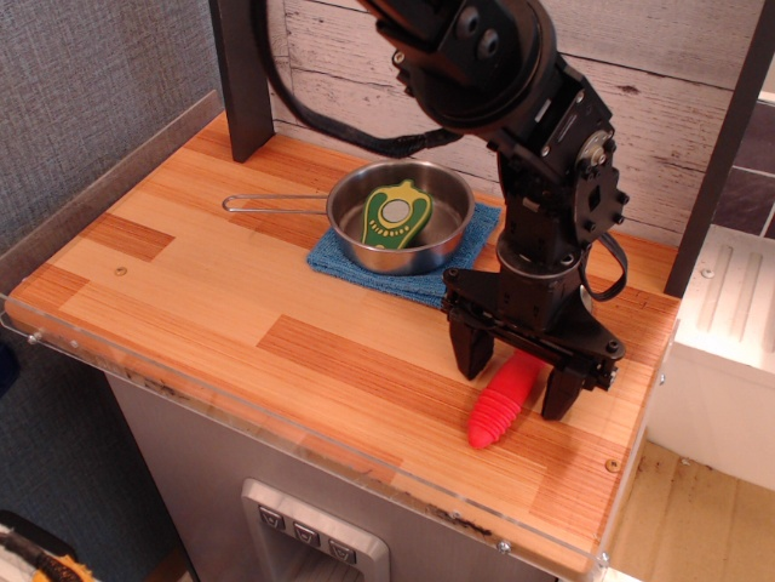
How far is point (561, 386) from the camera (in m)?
0.38
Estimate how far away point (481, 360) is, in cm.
43.5
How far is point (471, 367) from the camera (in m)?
0.43
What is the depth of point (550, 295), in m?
0.35
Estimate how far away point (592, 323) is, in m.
0.37
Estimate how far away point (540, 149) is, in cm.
26.6
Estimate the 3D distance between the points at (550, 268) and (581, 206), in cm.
4.1
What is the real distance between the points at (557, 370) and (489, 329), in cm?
4.6
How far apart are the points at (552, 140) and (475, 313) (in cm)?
15.2
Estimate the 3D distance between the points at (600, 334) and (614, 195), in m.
0.08
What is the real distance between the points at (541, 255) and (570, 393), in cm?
8.7
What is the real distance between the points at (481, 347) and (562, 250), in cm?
10.7
